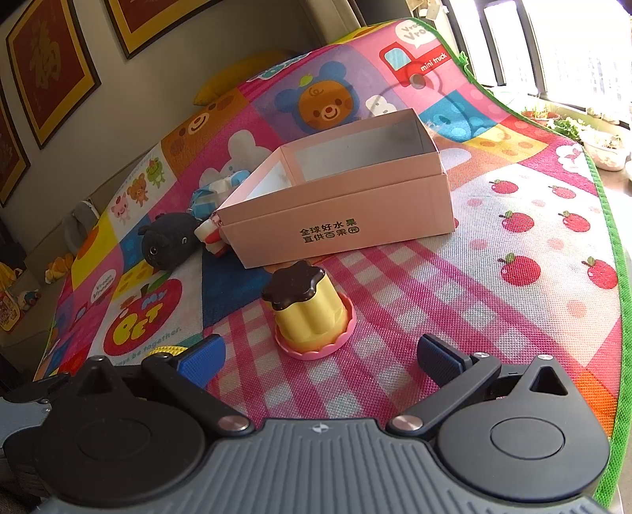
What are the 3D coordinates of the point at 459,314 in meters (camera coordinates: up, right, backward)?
(-0.027, 0.080, -0.155)

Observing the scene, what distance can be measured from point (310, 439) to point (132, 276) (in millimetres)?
490

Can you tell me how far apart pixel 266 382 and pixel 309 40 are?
4.240ft

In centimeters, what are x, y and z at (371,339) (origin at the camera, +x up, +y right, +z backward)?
(-4.3, 3.1, -16.9)

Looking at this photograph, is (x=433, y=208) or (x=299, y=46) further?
(x=299, y=46)

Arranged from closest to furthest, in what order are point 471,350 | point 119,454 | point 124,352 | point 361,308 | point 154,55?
point 119,454
point 471,350
point 361,308
point 124,352
point 154,55

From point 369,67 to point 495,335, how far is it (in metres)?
0.433

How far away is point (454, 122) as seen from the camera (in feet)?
1.279

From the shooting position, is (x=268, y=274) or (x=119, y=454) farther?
(x=268, y=274)

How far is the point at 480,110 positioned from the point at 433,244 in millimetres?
339

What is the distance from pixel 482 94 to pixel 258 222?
1.436ft

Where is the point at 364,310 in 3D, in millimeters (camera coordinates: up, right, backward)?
(-29, 29, -188)

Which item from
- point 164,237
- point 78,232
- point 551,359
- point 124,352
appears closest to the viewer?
point 551,359

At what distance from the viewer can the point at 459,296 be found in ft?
0.541

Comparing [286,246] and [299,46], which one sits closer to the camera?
[286,246]

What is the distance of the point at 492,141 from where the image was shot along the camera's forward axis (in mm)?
338

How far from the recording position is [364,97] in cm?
40.5

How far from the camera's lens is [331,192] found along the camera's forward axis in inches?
8.52

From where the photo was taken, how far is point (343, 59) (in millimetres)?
390

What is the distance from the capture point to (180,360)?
0.091 meters

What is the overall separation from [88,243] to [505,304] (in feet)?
2.451

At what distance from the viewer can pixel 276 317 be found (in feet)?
0.545

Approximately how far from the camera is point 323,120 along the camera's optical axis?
0.420 meters
